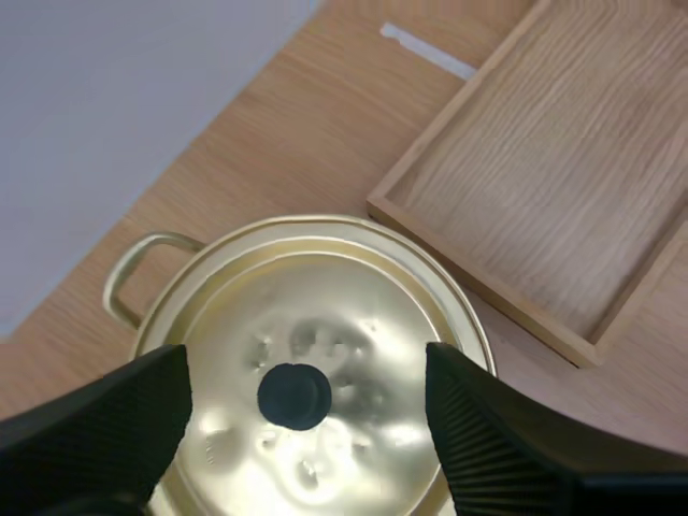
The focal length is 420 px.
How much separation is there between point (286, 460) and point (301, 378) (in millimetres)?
43

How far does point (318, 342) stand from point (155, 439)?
97mm

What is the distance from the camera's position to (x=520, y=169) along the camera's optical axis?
0.879 ft

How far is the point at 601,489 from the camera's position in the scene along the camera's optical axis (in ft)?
0.158

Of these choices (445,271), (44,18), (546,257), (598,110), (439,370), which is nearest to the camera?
(439,370)

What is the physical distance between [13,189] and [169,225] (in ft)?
0.373

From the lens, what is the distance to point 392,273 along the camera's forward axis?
19.8 cm

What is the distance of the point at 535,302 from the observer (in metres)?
0.244

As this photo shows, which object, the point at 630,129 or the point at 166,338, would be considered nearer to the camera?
the point at 166,338

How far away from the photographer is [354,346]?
188mm

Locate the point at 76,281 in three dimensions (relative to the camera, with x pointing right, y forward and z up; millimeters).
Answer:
(-197, 297, -17)

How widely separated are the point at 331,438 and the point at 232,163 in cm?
21.2

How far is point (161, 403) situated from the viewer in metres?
0.103

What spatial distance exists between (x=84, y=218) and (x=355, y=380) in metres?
0.245

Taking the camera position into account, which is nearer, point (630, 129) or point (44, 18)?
point (630, 129)

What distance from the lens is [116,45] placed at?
0.303 metres

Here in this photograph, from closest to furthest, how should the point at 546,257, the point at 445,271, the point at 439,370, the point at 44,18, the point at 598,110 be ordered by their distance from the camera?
the point at 439,370 < the point at 445,271 < the point at 546,257 < the point at 598,110 < the point at 44,18

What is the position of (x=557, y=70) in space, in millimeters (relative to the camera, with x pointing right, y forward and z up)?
(141, 284, 128)

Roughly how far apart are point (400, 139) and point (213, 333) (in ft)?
0.601

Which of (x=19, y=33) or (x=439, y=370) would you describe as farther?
(x=19, y=33)

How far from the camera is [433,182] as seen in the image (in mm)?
273

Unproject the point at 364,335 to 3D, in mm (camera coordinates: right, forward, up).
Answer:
(6, 190, -36)

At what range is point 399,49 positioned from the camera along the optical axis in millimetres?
317
